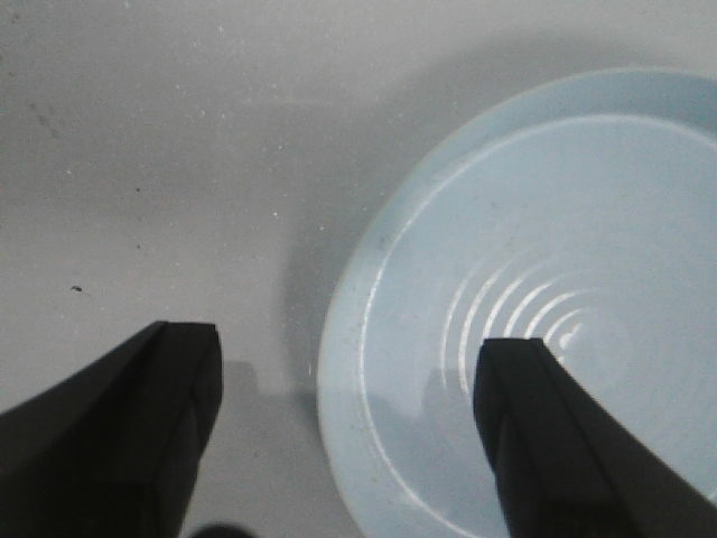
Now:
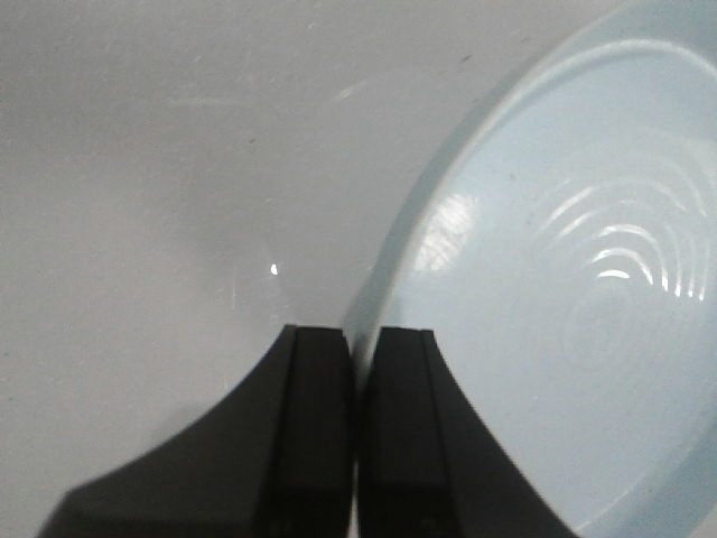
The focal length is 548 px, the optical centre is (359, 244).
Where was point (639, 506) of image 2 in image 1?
out of view
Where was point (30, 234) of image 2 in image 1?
[188, 48]
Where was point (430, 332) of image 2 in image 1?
on the gripper
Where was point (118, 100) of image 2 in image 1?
out of view
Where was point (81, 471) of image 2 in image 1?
hidden
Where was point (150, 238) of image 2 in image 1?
[325, 71]
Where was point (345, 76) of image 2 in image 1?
out of view
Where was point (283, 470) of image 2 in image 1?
on the gripper
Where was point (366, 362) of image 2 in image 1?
on the gripper
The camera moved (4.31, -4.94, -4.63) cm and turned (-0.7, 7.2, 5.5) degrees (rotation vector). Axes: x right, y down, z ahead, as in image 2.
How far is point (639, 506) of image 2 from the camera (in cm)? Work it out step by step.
Match in image 1: out of view, so can't triangulate
Depth ~ 18.4 cm
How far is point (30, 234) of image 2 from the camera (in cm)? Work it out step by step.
Match in image 1: (188, 48)
Lens distortion: small
Corrected for the turn = (188, 48) rotated by (0.7, -7.2, -5.5) degrees = (88, 52)
Parallax in y = 52 - 234 = -182 px
Pixels from centre = 52 - 244 = -192 px
Depth = (focal length * move down - pixels from centre * move ahead) / parallax = (548 * (-4.94) - (-192) * (-4.63)) / (-182) = (-2707.12 - 888.96) / (-182) = -3596.08 / (-182) = 19.8 cm
